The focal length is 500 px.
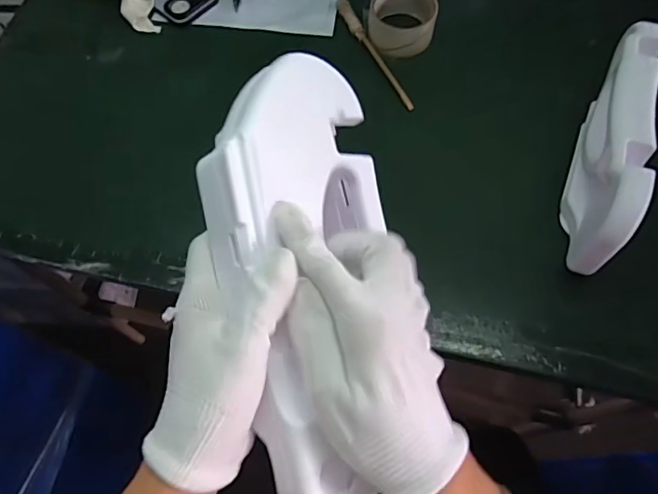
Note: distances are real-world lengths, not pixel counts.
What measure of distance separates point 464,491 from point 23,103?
2.331 ft

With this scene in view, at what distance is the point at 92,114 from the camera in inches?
26.48

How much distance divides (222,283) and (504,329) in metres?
0.35

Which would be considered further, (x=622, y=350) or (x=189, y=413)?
(x=622, y=350)

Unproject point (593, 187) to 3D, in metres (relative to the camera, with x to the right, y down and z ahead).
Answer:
(0.266, -0.060, 0.519)

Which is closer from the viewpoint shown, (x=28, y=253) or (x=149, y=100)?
(x=28, y=253)

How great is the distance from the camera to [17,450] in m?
0.74

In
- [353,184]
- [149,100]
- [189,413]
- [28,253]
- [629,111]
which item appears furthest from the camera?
[149,100]

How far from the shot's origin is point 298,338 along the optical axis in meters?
0.26

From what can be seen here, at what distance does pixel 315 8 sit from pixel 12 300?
3.525 feet

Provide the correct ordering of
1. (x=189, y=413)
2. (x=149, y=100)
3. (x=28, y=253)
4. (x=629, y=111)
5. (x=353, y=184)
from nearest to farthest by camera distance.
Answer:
(x=189, y=413) < (x=353, y=184) < (x=629, y=111) < (x=28, y=253) < (x=149, y=100)

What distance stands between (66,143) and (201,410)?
557 millimetres

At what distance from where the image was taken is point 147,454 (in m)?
0.24

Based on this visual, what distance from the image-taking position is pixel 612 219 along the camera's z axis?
0.47 metres

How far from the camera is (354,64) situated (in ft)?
2.32

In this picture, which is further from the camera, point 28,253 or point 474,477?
point 28,253

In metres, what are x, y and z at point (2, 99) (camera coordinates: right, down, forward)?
(-0.447, -0.201, 0.658)

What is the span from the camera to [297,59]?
0.31 meters

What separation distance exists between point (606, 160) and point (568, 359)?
0.20m

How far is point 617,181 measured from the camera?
0.46m

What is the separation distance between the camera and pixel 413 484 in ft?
0.79

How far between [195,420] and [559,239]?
1.565ft

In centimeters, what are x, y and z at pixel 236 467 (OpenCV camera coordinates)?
(-4.9, 11.4, 25.7)
